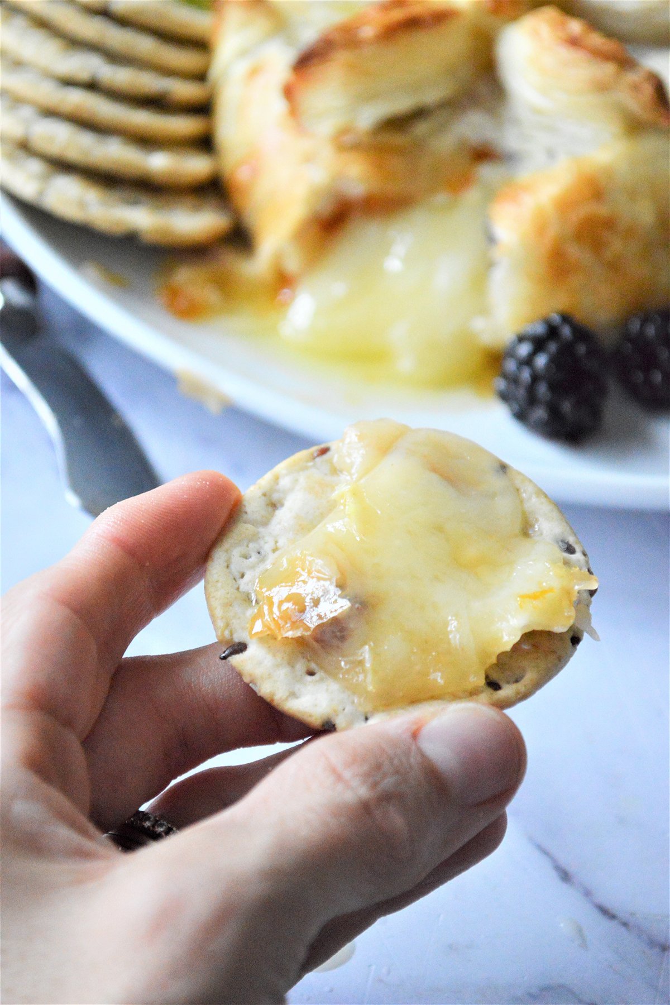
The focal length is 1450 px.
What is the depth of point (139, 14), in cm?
33.7
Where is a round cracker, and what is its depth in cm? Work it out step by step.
Position in the image: (290, 661)
Edges: (205, 577), (582, 631)
Span in pixels = sqrt((582 - 205)**2 + (631 - 577)**2) = 381 px
Actual span ~ 5.5 cm
Depth = focal length * actual span / span in pixels = 1450 * 5.5 / 381 = 20.9 cm
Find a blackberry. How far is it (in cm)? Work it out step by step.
Position in the image: (555, 379)
Edges: (542, 320), (569, 441)
Span in pixels = sqrt((569 - 542)**2 + (441 - 320)**2) = 124 px
Actual span ~ 2.6 cm
Depth = focal length * actual span / span in pixels = 1450 * 2.6 / 124 = 30.4 cm
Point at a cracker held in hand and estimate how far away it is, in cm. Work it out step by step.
Position in the image: (398, 580)
Edges: (205, 586), (590, 574)
Span in pixels = sqrt((590 - 205)**2 + (586 - 574)**2) = 385 px
Actual span ~ 5.4 cm
Depth = focal length * actual span / span in pixels = 1450 * 5.4 / 385 = 20.3 cm
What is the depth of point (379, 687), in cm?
19.6
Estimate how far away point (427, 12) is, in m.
0.318
